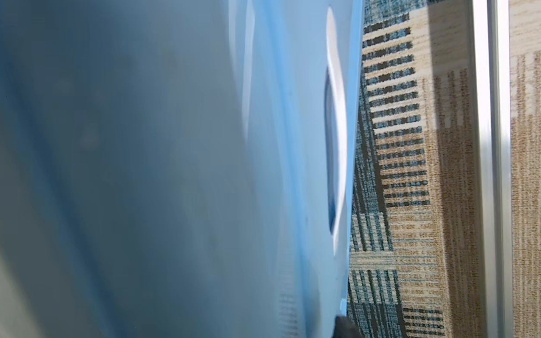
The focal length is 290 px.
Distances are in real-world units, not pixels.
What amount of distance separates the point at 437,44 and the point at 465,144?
0.412ft

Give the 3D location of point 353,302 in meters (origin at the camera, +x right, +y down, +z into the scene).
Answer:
(0.154, 0.233, 0.536)

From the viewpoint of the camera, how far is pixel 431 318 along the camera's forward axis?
49.0cm

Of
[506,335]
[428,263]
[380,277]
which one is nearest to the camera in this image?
[506,335]

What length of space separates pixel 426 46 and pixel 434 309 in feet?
1.289

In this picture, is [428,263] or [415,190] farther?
[428,263]

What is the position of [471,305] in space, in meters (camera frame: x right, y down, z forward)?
(0.319, 0.202, 0.454)

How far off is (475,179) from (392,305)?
0.264m

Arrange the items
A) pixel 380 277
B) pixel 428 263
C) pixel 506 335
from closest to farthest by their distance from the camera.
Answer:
pixel 506 335, pixel 428 263, pixel 380 277

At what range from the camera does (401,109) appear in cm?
39.1

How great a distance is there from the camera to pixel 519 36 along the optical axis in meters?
0.316

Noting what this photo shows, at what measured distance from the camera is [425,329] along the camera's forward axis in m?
0.501

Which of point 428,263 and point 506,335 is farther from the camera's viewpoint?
point 428,263

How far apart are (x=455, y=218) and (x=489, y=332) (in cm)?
14.8

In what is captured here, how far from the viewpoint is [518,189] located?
0.370 metres

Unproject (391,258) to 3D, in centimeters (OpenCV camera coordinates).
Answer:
(20.0, 13.8, 47.7)

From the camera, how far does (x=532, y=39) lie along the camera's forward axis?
12.31 inches

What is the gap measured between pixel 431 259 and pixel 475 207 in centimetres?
10.4

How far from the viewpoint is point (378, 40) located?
0.371m

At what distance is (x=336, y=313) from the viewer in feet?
0.323

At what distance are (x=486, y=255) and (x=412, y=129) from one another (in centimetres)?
17.3

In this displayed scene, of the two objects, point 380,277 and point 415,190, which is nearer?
point 415,190

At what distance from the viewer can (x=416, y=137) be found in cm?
39.6
